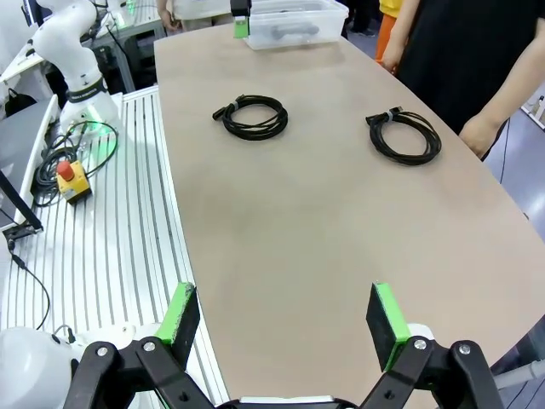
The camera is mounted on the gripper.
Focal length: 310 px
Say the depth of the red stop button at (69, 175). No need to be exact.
Roughly 62 cm.
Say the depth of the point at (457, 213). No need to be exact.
Roughly 46 cm.
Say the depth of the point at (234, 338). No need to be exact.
Roughly 35 cm.
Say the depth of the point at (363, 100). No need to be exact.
Roughly 65 cm.
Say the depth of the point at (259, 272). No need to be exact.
Roughly 41 cm.
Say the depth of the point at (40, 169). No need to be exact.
Roughly 70 cm.
